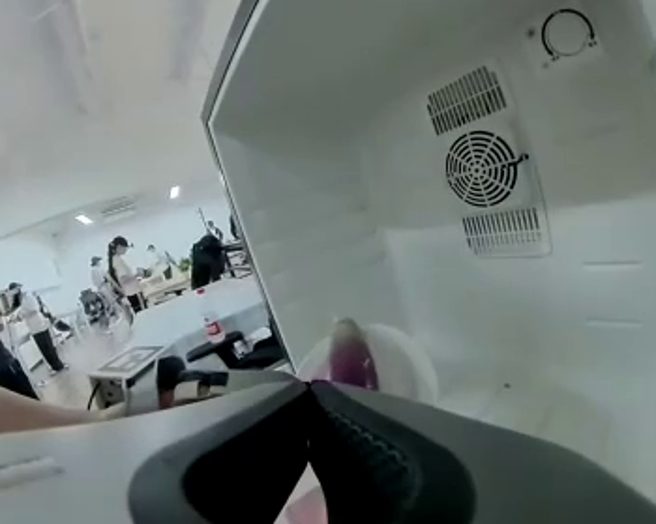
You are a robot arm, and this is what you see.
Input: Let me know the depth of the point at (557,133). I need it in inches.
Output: About 7.9in.
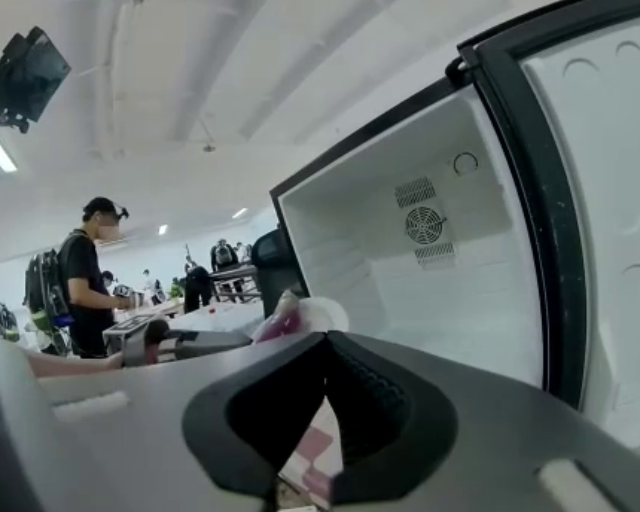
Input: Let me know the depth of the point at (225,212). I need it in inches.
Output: About 190.0in.
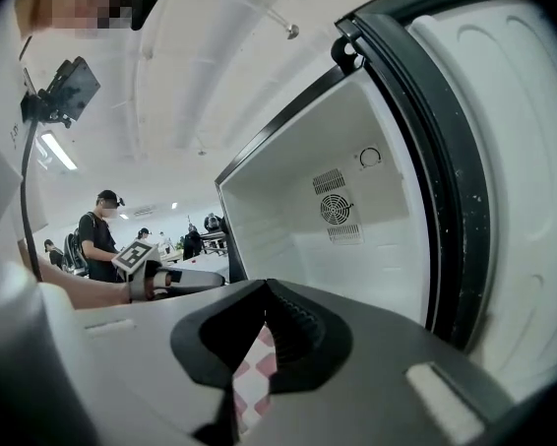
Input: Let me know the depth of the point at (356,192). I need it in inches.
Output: About 13.2in.
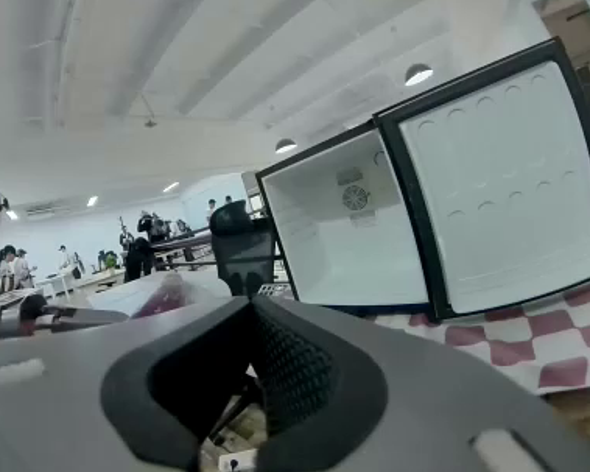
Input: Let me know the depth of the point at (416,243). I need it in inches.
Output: About 19.6in.
